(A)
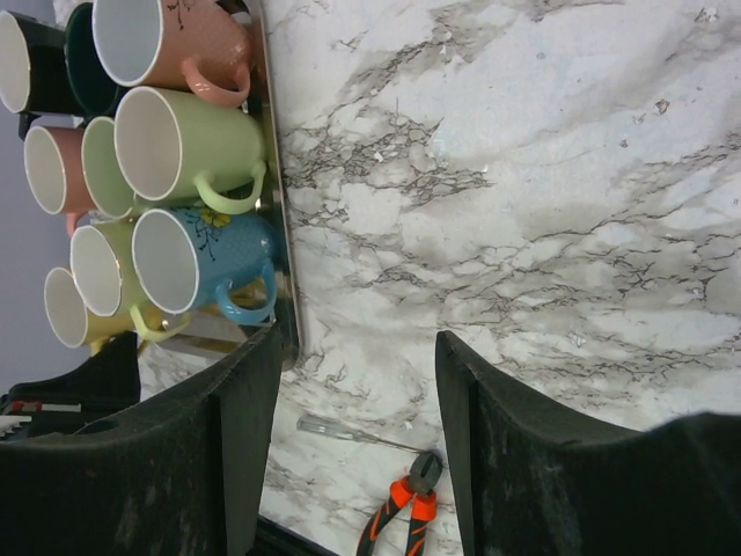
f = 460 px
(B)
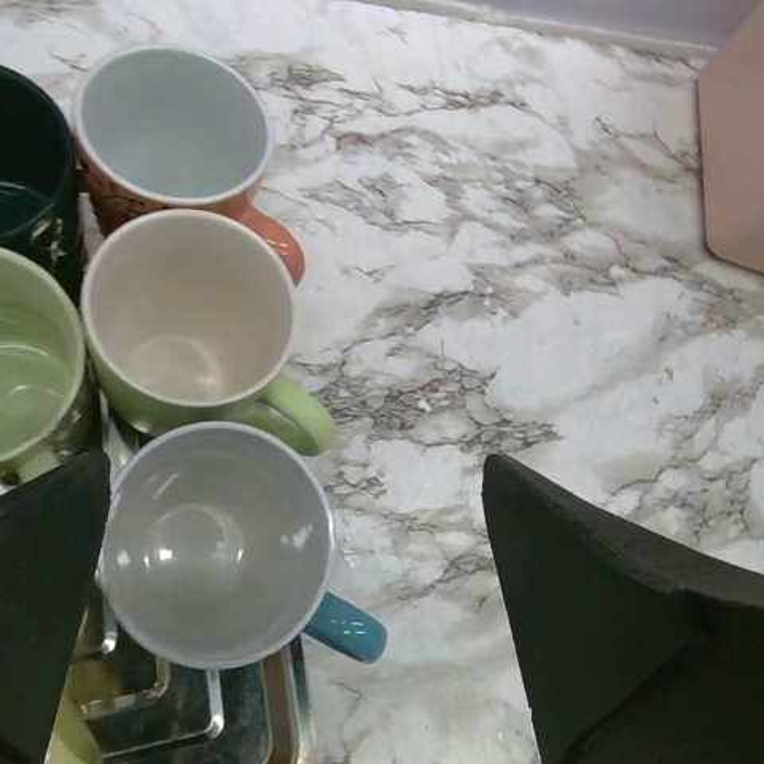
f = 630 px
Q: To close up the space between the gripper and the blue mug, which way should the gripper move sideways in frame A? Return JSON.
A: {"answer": "left"}
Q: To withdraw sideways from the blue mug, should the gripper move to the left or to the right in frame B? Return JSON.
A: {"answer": "right"}
